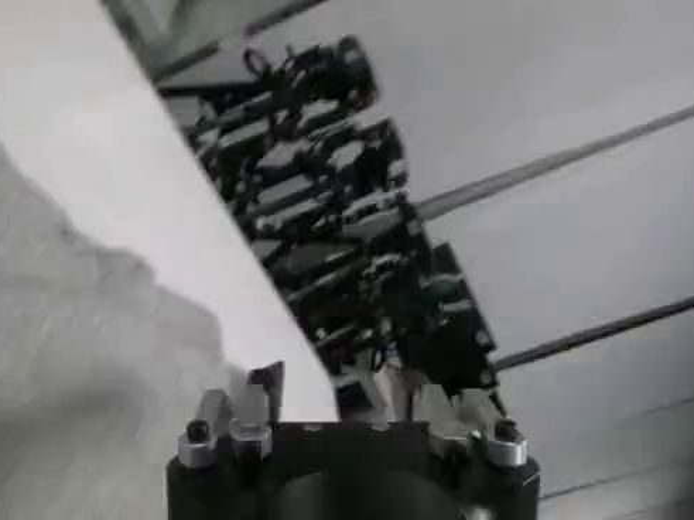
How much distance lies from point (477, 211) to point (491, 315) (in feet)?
2.306

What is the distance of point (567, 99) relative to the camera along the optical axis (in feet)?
5.716

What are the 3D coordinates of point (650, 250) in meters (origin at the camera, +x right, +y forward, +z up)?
(1.453, 2.353, 0.042)

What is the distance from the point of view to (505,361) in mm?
2720

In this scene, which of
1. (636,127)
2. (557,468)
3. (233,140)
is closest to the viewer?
(233,140)

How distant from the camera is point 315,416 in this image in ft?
2.109

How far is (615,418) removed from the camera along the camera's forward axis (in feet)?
10.997

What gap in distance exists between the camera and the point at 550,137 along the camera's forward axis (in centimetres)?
184.3

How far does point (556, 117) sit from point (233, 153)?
1.343 meters

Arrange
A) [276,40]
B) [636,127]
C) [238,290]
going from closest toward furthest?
[238,290]
[276,40]
[636,127]

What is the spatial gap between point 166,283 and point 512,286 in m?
2.201

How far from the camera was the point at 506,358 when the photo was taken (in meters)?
2.717

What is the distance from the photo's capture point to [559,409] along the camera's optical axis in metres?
3.142

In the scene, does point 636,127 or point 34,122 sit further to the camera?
point 636,127

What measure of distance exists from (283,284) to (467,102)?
2.999 feet

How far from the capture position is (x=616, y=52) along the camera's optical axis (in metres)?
1.661

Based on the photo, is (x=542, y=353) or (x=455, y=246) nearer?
(x=455, y=246)

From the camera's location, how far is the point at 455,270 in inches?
77.21

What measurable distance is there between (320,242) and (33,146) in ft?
3.937

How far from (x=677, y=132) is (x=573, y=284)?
31.93 inches

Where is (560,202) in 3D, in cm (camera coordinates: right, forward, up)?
(90.0, 205.6, 24.2)

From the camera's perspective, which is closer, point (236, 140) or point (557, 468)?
point (236, 140)

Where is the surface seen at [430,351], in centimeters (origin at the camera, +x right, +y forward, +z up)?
(30.3, 174.5, -33.7)
